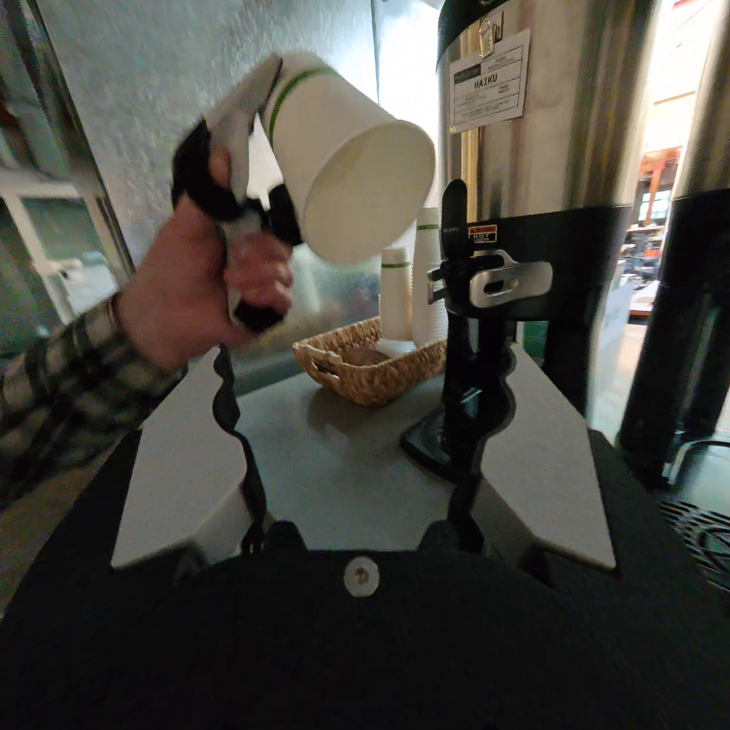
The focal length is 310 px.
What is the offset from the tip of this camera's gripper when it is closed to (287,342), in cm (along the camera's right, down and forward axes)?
(-22.4, -4.9, 73.3)

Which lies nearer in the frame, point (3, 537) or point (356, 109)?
point (356, 109)

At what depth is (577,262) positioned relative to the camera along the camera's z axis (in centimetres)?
33.9

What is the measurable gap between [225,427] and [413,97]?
119.5 cm

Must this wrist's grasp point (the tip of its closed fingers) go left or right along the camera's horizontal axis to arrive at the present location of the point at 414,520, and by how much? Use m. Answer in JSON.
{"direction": "right", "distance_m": 0.056}

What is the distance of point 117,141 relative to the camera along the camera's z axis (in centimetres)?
52.3

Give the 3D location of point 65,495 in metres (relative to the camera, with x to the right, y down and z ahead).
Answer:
(-0.418, 0.183, 0.427)

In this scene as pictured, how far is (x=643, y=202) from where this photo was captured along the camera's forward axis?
188.39 inches

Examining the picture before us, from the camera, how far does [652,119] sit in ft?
13.586

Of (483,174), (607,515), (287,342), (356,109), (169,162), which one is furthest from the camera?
(287,342)

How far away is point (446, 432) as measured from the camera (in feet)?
1.532

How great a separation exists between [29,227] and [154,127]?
5.186m

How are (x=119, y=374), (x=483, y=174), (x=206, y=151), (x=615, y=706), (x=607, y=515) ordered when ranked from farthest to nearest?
(x=483, y=174) > (x=119, y=374) > (x=206, y=151) > (x=607, y=515) > (x=615, y=706)

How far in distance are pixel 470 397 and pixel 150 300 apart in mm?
486

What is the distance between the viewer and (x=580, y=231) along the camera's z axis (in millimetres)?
325

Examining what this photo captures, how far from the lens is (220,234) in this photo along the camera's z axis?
0.771 feet

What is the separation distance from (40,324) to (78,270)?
2.754ft

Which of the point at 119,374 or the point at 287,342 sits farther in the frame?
the point at 287,342

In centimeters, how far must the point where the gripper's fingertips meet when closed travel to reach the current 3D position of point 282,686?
12.7

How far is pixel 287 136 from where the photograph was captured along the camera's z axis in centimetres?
17.1

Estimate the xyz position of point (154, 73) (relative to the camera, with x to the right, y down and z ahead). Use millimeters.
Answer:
(-370, -511, 538)

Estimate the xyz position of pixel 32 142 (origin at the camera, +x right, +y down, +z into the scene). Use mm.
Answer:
(-3236, -2170, 2981)

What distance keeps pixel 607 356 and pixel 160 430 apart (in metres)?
0.894

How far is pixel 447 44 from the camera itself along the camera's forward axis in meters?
0.333

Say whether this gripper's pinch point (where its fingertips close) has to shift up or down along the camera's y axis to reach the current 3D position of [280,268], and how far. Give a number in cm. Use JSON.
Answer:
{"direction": "up", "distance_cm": 6.1}

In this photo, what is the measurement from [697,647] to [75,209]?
594.6 centimetres

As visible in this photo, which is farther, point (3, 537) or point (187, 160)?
point (3, 537)
